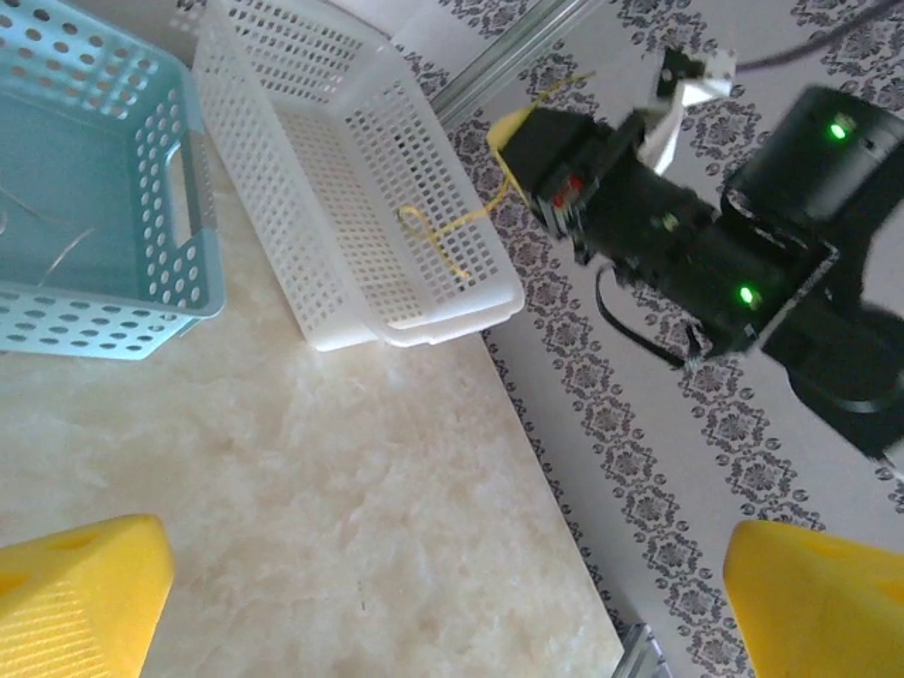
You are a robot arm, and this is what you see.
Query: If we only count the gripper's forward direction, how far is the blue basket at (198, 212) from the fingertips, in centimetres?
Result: 27.4
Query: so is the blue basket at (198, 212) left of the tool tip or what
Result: Yes.
